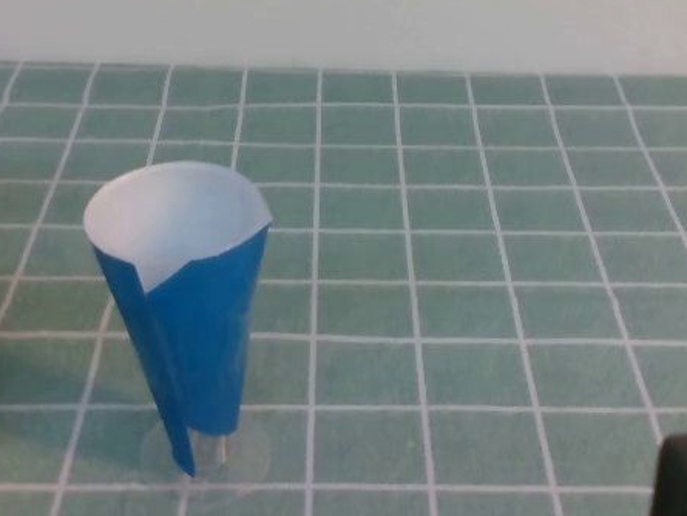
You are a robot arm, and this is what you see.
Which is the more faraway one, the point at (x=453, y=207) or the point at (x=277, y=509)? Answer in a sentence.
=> Of the point at (x=453, y=207) and the point at (x=277, y=509), the more remote from the camera is the point at (x=453, y=207).
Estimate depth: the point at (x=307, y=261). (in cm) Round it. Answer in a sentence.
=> The distance from the camera to the point at (x=307, y=261) comes out to 44 cm.
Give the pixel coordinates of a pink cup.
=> This image doesn't seem to have a pink cup in it.
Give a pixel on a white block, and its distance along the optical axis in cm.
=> I'd need a view that shows the white block, and this one doesn't.
